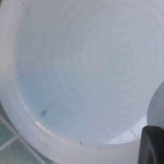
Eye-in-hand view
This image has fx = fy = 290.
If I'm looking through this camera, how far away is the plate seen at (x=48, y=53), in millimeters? I'd say 221 mm.
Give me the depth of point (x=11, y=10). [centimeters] About 20.2 cm.
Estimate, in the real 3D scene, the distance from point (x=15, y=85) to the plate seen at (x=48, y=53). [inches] Roughly 1.4 in in a straight line.
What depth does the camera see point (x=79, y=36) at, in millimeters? That's 222 mm.
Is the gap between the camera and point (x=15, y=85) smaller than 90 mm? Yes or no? No
